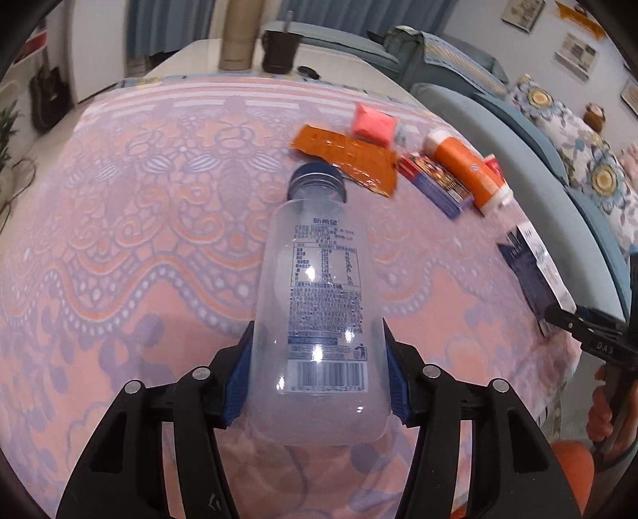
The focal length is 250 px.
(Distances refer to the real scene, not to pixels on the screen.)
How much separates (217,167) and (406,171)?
0.19 metres

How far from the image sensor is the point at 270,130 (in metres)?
0.23

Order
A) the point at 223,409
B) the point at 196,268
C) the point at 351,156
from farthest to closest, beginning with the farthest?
1. the point at 351,156
2. the point at 196,268
3. the point at 223,409

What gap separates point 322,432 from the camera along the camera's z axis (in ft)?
0.25

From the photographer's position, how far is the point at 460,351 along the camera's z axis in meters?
0.15

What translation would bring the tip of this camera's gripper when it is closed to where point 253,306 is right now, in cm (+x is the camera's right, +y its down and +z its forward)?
(-3.7, -1.1, 0.3)

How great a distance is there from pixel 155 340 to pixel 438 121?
0.60 metres

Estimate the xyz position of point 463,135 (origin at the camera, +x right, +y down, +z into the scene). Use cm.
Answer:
(54.9, -48.7, 71.9)

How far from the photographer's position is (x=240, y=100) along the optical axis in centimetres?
26.6

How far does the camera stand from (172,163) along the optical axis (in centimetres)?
17.6

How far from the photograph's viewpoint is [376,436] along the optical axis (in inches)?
3.16

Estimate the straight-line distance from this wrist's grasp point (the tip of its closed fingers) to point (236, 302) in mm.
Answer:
48

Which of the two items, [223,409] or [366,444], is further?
[366,444]

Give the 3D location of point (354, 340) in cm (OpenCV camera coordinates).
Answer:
(1.4, 2.9, 9.1)

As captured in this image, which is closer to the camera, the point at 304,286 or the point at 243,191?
the point at 304,286

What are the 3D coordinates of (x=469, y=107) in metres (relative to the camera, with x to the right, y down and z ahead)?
(0.622, -0.646, 0.715)

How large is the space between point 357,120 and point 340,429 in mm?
279

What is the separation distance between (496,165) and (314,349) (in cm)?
38.6

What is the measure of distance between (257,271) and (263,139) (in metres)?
0.15

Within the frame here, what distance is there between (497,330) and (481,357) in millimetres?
38

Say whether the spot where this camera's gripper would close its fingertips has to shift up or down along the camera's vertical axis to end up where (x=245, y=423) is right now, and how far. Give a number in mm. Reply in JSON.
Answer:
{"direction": "down", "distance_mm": 44}

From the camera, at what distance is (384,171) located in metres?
0.23

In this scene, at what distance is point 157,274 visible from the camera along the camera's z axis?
0.415 feet

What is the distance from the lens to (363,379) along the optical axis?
0.08 meters

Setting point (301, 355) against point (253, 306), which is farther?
point (253, 306)

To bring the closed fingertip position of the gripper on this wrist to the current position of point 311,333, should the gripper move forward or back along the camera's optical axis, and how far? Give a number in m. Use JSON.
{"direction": "back", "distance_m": 0.040}

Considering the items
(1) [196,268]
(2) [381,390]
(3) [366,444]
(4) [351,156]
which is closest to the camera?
(2) [381,390]
